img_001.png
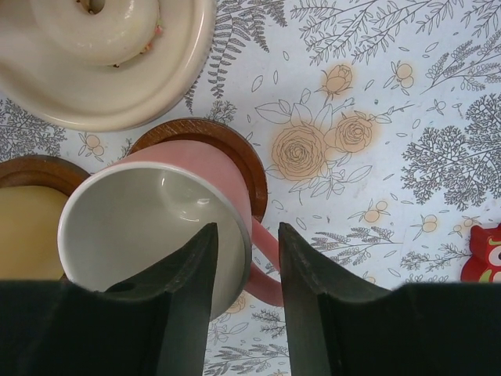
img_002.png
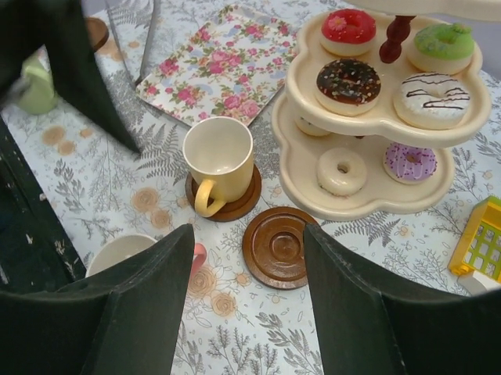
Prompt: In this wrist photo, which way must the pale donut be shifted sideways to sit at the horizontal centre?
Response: Left

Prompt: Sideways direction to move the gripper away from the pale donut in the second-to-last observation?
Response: Right

